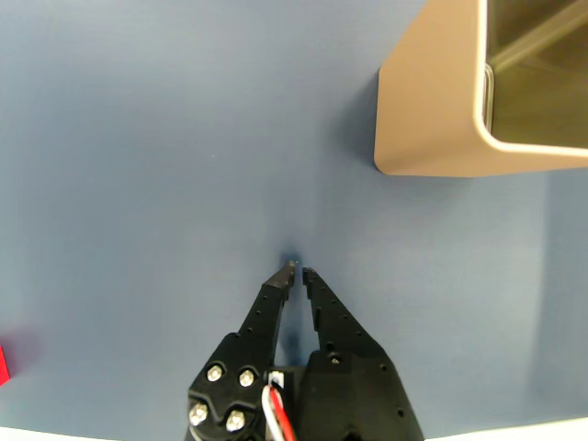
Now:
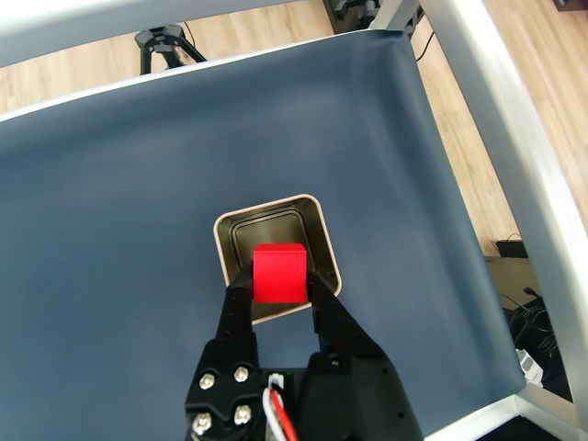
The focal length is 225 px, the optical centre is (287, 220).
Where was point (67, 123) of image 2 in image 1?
out of view
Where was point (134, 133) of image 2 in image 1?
out of view
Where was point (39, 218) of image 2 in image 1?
out of view
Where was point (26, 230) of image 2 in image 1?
out of view
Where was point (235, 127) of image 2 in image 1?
out of view
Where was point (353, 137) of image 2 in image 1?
out of view
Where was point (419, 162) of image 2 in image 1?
out of view
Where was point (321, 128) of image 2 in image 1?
out of view
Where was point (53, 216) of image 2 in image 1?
out of view
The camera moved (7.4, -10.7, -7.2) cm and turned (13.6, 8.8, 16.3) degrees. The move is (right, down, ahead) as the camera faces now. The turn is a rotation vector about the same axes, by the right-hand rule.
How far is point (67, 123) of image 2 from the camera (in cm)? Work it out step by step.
In image 1: out of view, so can't triangulate
Depth ≈ 24.1 cm
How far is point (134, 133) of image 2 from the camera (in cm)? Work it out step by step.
In image 1: out of view, so can't triangulate
Depth ≈ 25.4 cm
